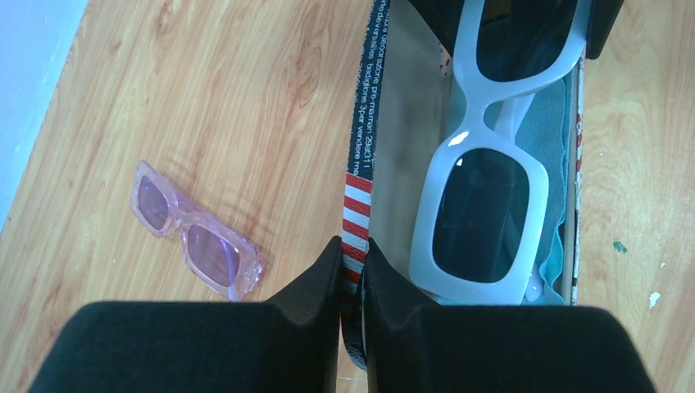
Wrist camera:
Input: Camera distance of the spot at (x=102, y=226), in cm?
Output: Somewhere near 32.6 centimetres.
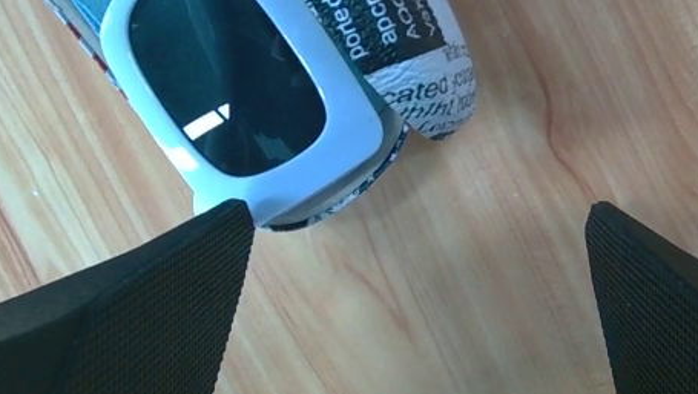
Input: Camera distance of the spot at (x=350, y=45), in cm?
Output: Somewhere near 9.4 centimetres.
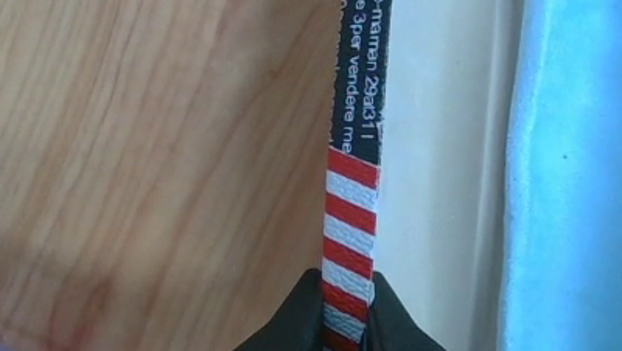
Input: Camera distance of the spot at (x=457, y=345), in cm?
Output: Somewhere near 15.2 centimetres.
